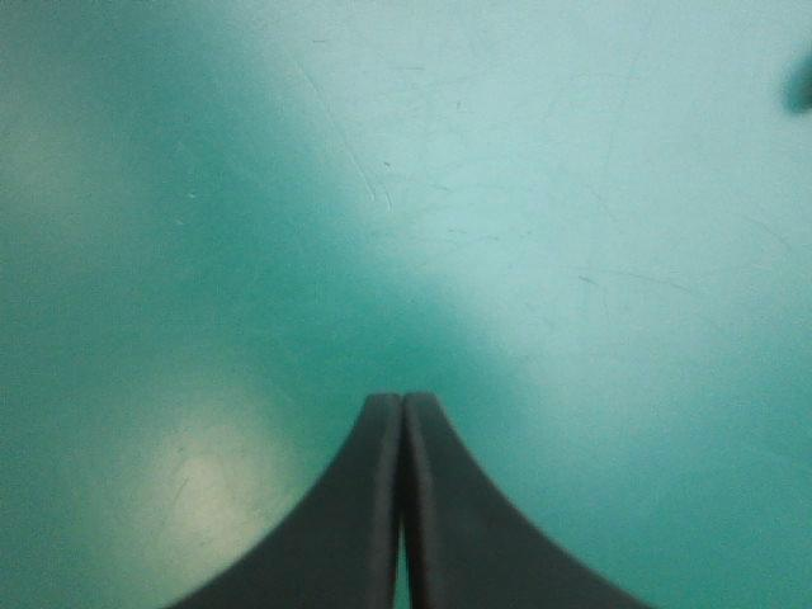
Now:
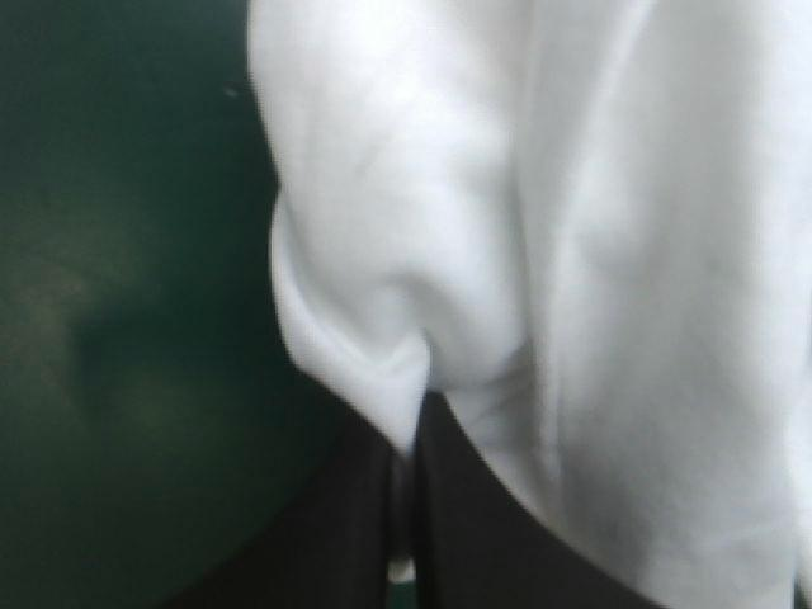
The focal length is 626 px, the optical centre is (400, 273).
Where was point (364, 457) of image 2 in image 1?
on the gripper
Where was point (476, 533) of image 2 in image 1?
on the gripper
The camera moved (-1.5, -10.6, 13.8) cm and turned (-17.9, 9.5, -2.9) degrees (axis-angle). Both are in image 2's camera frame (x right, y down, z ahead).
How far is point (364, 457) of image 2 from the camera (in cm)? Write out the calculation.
Match in image 1: it moves with the camera, so can't triangulate
Depth by eye ≈ 9.1 cm
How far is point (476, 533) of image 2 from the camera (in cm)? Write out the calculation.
Match in image 1: it moves with the camera, so can't triangulate
Depth by eye ≈ 7.3 cm
